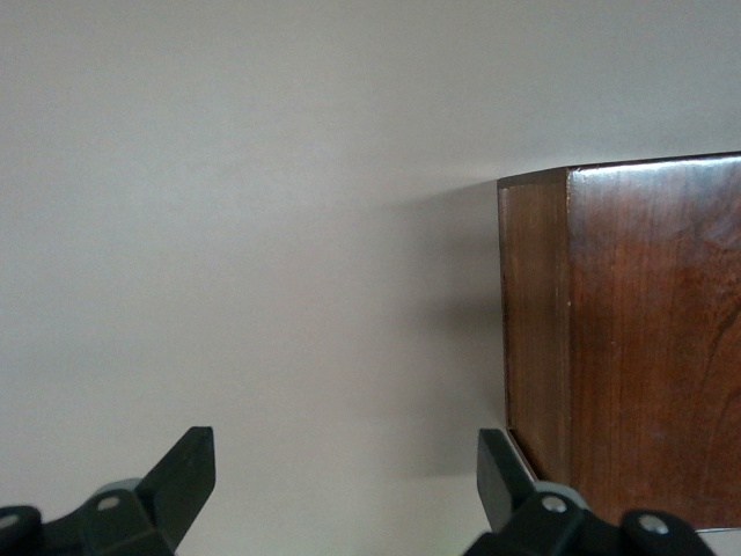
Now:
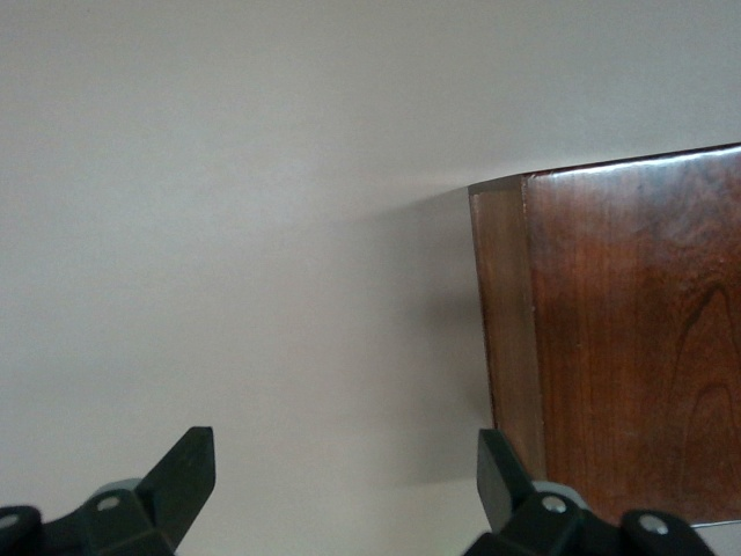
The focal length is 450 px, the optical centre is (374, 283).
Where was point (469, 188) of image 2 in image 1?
[498, 181]
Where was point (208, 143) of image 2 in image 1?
[237, 121]
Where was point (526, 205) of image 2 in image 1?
[569, 198]
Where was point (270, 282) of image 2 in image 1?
[291, 265]
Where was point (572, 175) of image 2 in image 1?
[618, 171]
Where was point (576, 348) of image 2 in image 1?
[608, 345]
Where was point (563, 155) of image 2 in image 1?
[594, 154]
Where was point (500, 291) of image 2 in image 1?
[528, 286]
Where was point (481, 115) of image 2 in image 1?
[514, 108]
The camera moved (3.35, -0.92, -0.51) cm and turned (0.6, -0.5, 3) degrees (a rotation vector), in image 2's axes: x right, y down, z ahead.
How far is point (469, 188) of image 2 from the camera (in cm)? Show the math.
Match in image 1: (498, 181)
Lens distortion: small
Corrected for the turn = (498, 181) rotated by (-0.6, 0.5, -3) degrees = (497, 179)
Disparity in x = 497 - 469 = 28 px
Pixels from centre = 497 - 374 = 123 px
Depth = (focal length · move right - pixels from centre · move ahead) / disparity = (450 · 3.35 - 123 · (-0.51)) / 28 = (1507.5 - (-62.73)) / 28 = 1570.23 / 28 = 56.1 cm
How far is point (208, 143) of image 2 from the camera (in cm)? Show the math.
Match in image 1: (237, 121)
Lens distortion: small
Corrected for the turn = (237, 121) rotated by (-0.6, 0.5, -3) degrees = (234, 134)
Disparity in x = 234 - 208 = 26 px
Pixels from centre = 234 - 374 = -140 px
Depth = (focal length · move right - pixels from centre · move ahead) / disparity = (450 · 3.35 - (-140) · (-0.51)) / 26 = (1507.5 - 71.4) / 26 = 1436.1 / 26 = 55.2 cm
